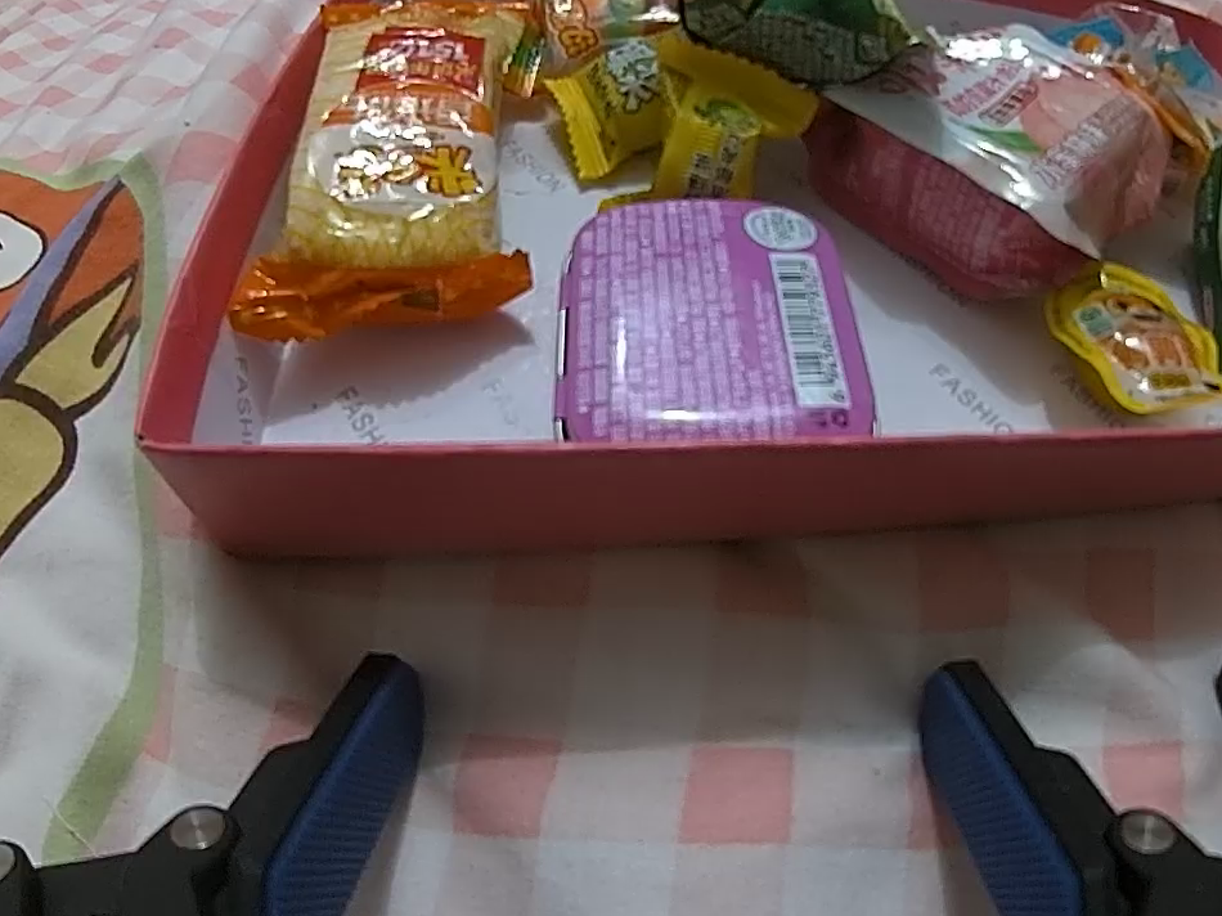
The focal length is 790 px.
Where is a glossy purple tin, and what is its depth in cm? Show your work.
Pixel: (714, 322)
Opposite edges: (562, 326), (854, 316)
Size in the image = √((854 − 562)² + (326 − 316)²) = 292 px
Real size ≈ 4.6 cm
Depth = focal length × real size ÷ size in the image = 790 × 4.6 ÷ 292 = 12.4 cm
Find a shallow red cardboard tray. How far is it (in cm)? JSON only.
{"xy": [803, 470], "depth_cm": 9.8}
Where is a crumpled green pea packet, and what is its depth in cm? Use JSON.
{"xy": [803, 3], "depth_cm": 13.0}
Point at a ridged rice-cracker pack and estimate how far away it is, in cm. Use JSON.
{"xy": [395, 151], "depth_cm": 12.8}
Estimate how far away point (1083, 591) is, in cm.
11.6
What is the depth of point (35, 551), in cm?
11.1
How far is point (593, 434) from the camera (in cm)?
10.9
